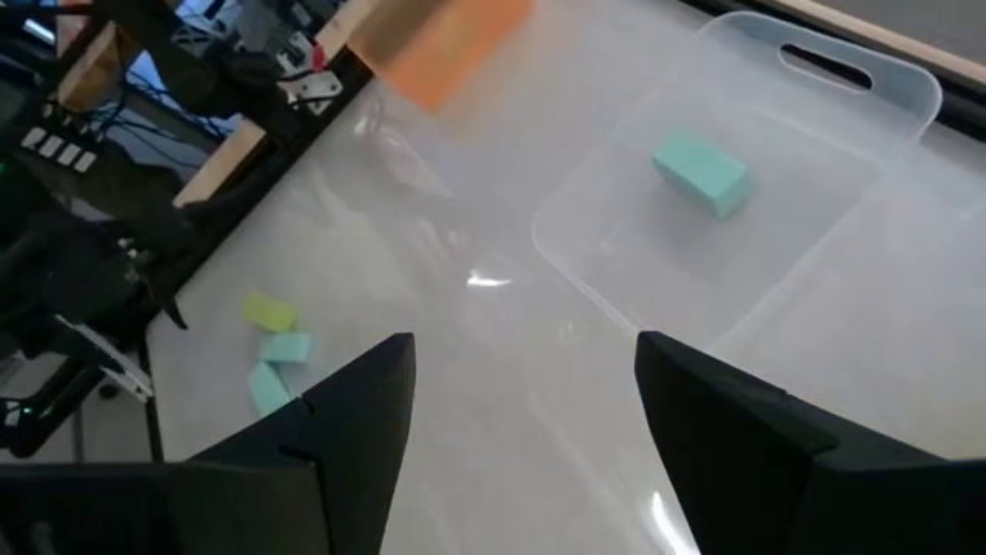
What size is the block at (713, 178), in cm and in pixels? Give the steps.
True size ≈ 6.7 cm
Endpoints: (665, 142), (744, 201)
Size in pixels = √((744 - 665)² + (201 - 142)²) = 99 px
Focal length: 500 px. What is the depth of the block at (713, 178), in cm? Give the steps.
Distance = focal length · true size / size in pixels = 500 · 6.7 / 99 = 33.8 cm
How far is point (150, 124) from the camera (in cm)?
155.7
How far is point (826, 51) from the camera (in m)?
0.283
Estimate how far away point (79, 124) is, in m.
1.456
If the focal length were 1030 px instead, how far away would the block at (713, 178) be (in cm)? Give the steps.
Distance = focal length · true size / size in pixels = 1030 · 6.7 / 99 = 69.7 cm
